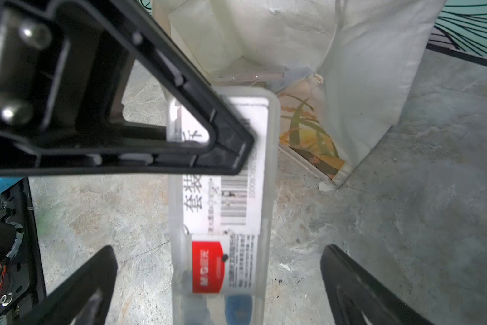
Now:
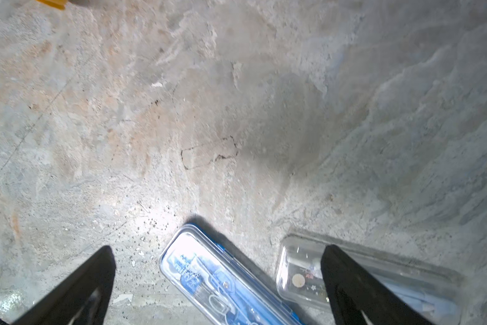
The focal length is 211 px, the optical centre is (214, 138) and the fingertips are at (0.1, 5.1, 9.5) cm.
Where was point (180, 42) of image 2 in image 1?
[316, 243]
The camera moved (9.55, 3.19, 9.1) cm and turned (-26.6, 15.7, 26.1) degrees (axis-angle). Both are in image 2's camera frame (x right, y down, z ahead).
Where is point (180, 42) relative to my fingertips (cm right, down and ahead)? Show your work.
In image 1: (316, 243)
Lens distortion: small
Corrected for the turn = (316, 243) rotated by (26.6, -15.7, -26.1) degrees = (258, 102)
Parallax in x = 258 - 180 = 78 px
Pixels from centre = 258 - 214 = 44 px
Depth = (focal length · move right - pixels from centre · move ahead) / parallax = (211 · 9.55 - 44 · 9.1) / 78 = (2015.05 - 400.4) / 78 = 1614.65 / 78 = 20.7 cm
Right of the camera ≈ -3.3 cm
Down from the camera ≈ -8.9 cm
Offset = (right, down, depth) - fingertips = (-3.3, -8.9, 20.7) - (0.1, 5.1, 9.5) = (-3.4, -14.0, 11.2) cm
If I closed now, would that point be between the fingertips? no
